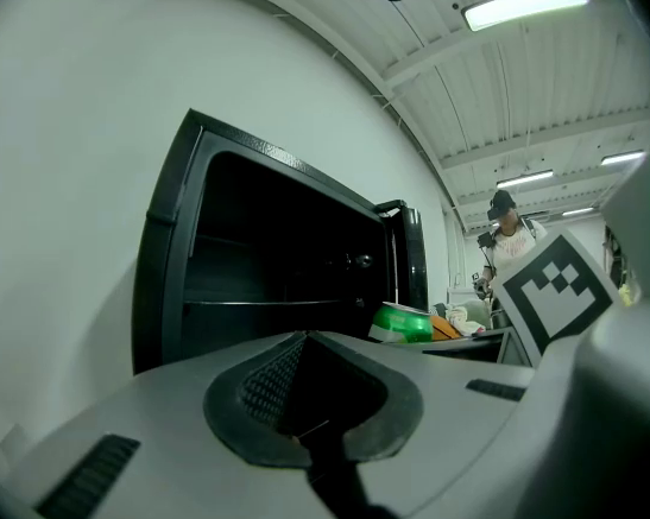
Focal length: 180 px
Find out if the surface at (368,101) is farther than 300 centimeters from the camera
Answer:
no
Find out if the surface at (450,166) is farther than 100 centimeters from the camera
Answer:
yes
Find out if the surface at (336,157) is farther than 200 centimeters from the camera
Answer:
no
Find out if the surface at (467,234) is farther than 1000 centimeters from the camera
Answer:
no
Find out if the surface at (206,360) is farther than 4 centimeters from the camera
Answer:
yes
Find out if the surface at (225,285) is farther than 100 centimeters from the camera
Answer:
no
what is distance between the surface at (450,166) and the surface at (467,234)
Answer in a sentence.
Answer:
The surface at (450,166) and the surface at (467,234) are 425.6 centimeters apart.
